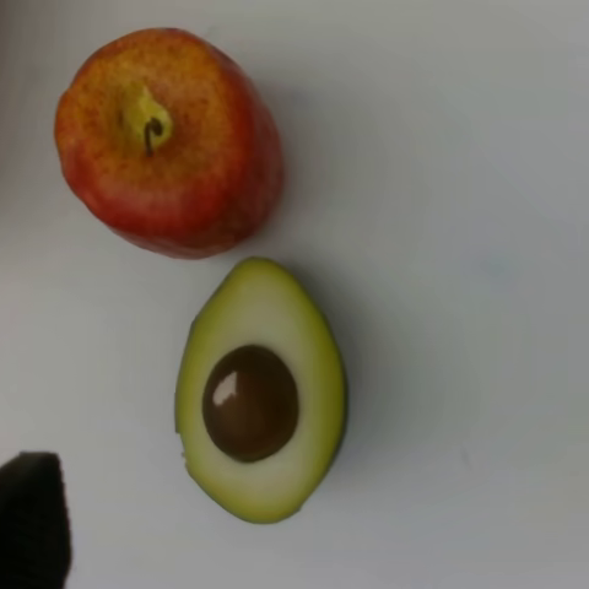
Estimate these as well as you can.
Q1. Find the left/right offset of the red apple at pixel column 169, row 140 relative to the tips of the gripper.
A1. left: 2.3 in

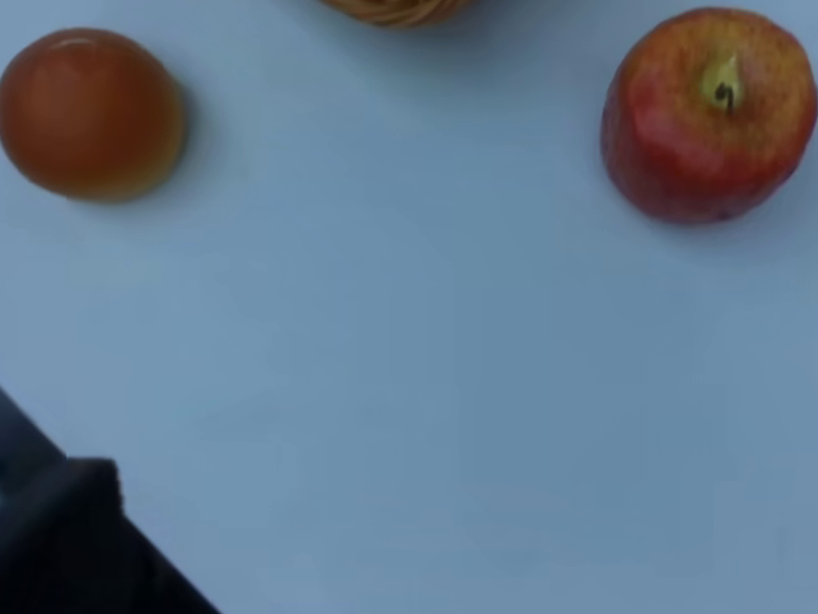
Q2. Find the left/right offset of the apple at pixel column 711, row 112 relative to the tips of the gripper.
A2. right: 3.3 in

